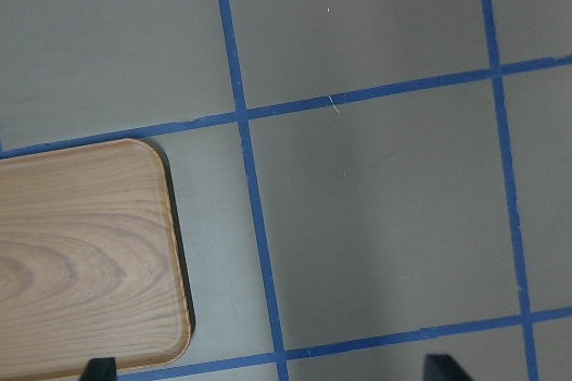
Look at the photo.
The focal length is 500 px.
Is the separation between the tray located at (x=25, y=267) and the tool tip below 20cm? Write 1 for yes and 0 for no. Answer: 0
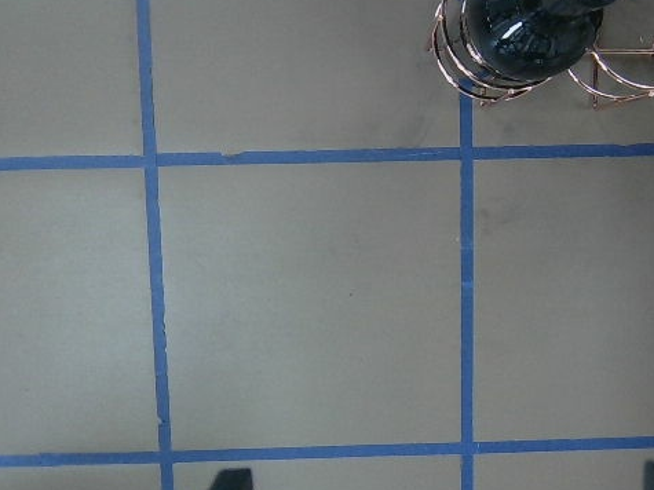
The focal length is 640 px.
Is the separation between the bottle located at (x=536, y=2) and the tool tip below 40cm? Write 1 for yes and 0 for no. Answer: 1
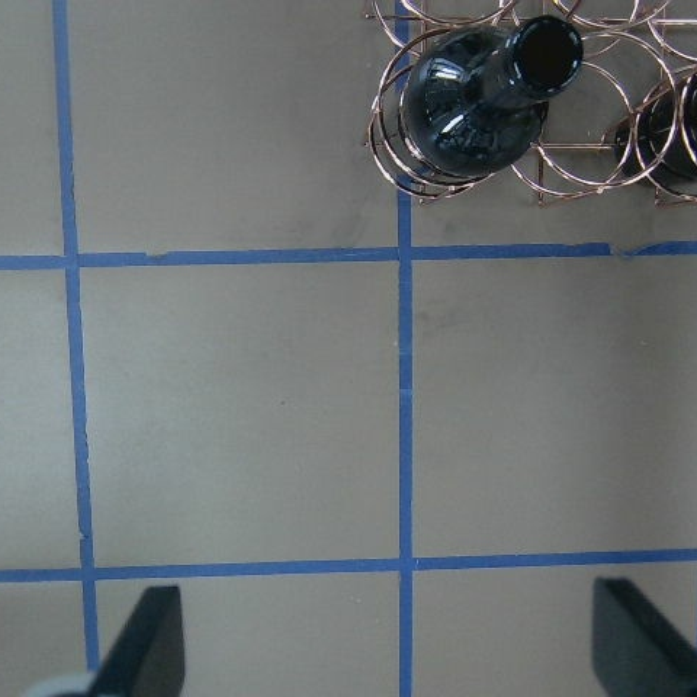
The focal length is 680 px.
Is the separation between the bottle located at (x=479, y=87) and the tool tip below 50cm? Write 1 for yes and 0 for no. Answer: 1
